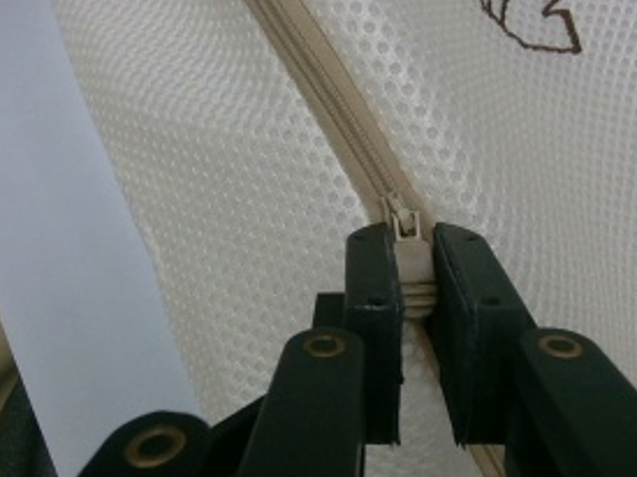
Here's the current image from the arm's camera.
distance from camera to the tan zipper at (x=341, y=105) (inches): 3.9
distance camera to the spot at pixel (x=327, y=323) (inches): 3.1
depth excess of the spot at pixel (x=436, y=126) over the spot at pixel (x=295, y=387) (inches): 1.9
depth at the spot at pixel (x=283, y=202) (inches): 4.4
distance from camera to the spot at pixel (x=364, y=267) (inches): 3.2
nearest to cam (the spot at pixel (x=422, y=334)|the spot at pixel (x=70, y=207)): spot at pixel (x=422, y=334)
